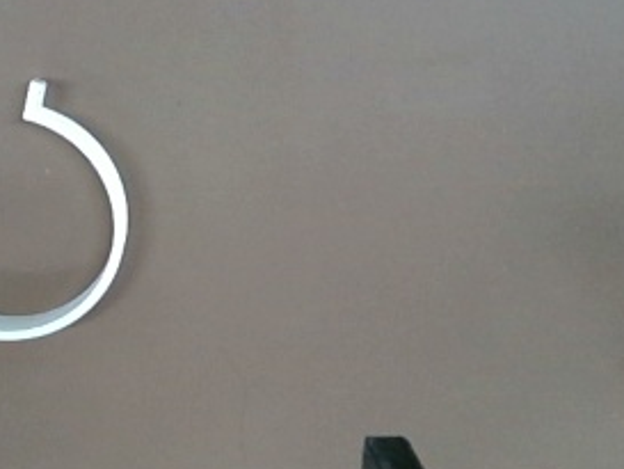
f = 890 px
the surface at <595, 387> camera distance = 671 mm
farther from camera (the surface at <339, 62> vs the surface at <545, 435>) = the surface at <545, 435>
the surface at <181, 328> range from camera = 618 mm
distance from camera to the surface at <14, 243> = 585 mm
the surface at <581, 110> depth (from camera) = 616 mm
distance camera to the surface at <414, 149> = 607 mm
